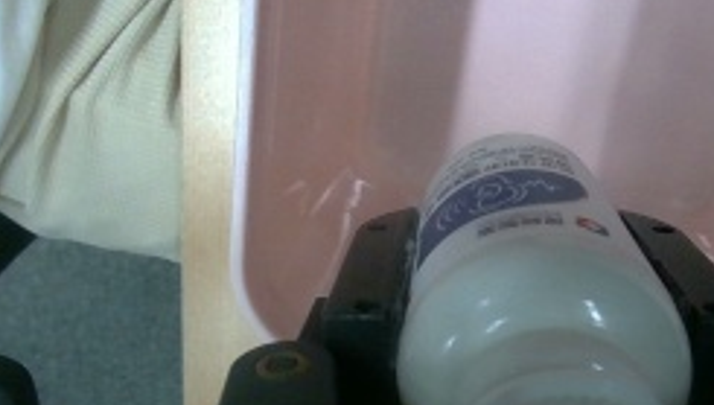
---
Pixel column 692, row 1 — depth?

21.7 centimetres

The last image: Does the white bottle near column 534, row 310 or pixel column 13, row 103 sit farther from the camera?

pixel column 13, row 103

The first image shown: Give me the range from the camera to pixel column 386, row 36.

24.1 centimetres

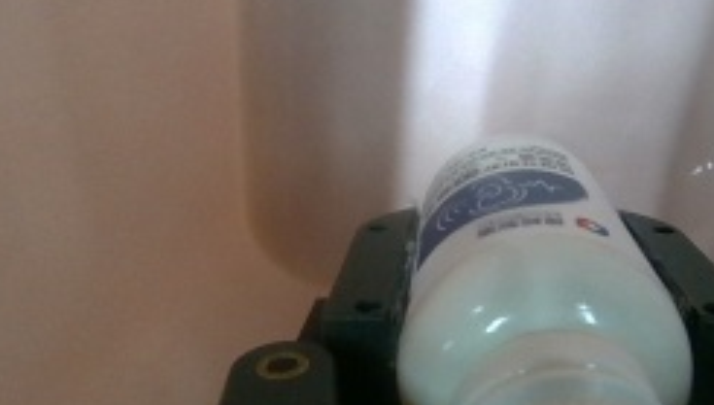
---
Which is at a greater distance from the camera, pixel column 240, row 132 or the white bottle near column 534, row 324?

pixel column 240, row 132

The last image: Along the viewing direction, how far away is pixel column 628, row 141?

13.1 centimetres

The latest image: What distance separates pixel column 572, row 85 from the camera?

12.9 centimetres

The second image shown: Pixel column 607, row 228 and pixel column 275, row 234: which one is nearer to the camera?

pixel column 607, row 228

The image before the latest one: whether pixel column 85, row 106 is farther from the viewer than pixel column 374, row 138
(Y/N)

Y

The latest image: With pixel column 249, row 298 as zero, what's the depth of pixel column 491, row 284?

-8.6 centimetres

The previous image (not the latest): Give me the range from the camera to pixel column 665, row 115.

23.1 centimetres

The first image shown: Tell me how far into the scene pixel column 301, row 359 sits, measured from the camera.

7.3 centimetres

